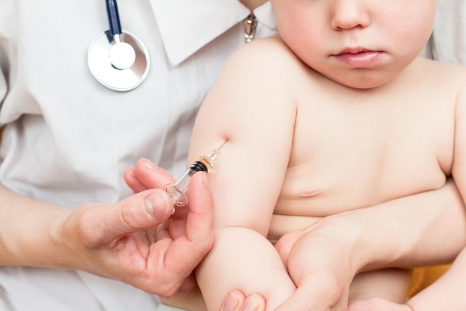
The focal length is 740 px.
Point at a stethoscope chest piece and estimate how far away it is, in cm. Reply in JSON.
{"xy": [119, 59], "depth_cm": 52.7}
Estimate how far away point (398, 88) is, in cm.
53.7
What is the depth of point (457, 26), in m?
0.597
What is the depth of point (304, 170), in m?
0.520
